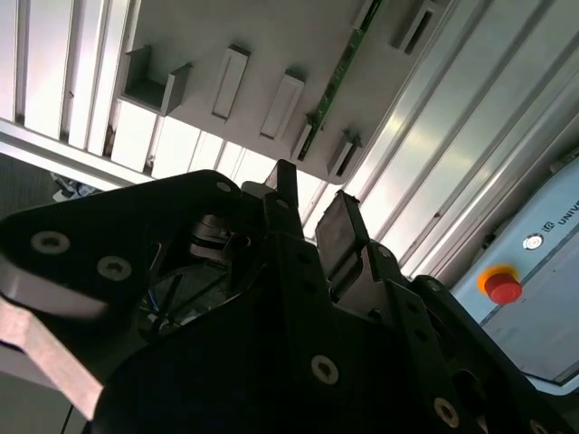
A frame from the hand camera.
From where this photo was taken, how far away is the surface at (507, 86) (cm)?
I'd estimate 29.0 centimetres.
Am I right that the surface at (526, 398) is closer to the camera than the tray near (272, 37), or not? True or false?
True
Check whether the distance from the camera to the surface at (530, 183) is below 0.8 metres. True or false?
True
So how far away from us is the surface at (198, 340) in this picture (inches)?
Somewhere near 2.7 inches.
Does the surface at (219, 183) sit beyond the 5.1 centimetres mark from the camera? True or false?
True
